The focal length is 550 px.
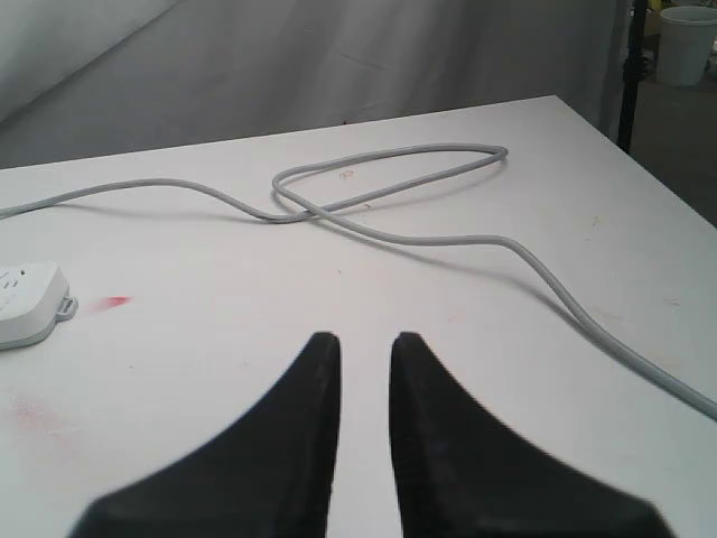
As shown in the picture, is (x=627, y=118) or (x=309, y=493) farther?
(x=627, y=118)

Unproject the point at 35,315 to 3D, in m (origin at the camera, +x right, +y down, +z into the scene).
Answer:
(-0.222, 0.048, 0.384)

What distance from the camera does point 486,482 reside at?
2.44 inches

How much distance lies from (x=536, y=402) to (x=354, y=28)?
72.3 centimetres

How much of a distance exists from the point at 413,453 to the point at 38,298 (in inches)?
15.10

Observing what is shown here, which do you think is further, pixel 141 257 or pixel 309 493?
pixel 141 257

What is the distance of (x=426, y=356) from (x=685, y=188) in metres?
2.145

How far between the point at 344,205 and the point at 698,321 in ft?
0.959

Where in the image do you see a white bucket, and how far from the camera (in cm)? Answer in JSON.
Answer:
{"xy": [686, 44], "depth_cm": 247.8}

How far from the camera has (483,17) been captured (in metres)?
0.905

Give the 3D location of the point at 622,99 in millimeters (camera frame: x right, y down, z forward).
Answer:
(467, -259, 985)

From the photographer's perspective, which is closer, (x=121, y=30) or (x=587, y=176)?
(x=587, y=176)

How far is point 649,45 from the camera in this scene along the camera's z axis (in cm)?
265.9

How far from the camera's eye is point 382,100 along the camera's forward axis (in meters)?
0.957

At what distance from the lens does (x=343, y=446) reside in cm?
30.8

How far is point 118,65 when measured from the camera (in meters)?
0.853

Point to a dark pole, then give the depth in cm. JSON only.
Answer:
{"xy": [633, 67], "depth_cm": 94.2}

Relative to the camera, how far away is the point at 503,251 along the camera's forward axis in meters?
0.443

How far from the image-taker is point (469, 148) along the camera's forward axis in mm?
592
